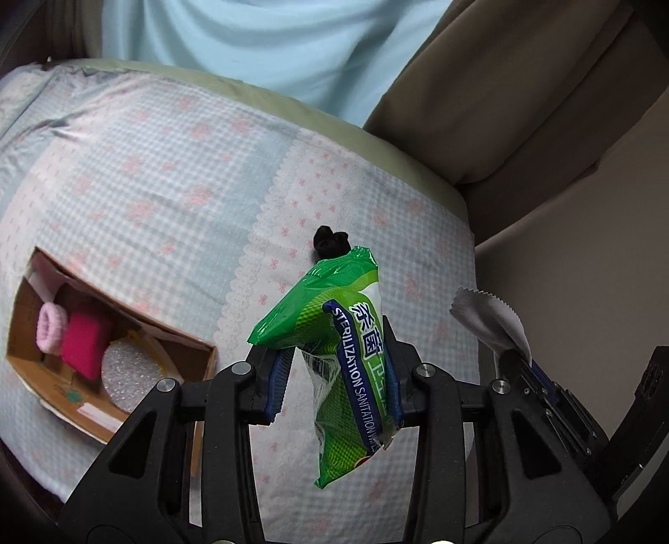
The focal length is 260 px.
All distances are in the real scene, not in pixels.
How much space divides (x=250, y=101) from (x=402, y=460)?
83.4 centimetres

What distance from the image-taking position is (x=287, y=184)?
1.552 feet

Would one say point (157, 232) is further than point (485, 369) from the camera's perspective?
No

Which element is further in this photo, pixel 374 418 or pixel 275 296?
pixel 275 296

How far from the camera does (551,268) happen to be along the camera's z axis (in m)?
0.524

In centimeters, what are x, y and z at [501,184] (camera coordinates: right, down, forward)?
(50.4, -21.9, 64.3)

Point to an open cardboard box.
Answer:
(25, 330)

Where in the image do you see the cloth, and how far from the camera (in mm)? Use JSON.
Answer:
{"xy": [485, 318], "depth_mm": 146}

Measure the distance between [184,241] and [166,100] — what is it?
0.389 metres

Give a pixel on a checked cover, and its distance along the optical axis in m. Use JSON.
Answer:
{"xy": [146, 167], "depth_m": 0.369}

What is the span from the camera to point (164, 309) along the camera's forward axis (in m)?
0.314

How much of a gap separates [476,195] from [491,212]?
0.273 feet

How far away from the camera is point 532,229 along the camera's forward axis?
62.4cm

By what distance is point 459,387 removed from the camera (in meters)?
0.069

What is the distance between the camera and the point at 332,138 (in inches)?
22.40

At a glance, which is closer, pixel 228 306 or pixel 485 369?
pixel 228 306

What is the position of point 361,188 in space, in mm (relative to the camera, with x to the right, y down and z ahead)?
(57, -149, 543)

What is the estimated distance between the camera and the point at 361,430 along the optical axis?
0.077 m

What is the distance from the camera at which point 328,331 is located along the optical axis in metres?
0.088

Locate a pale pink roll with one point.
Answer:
(50,326)

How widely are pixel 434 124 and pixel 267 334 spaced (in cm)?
68.1
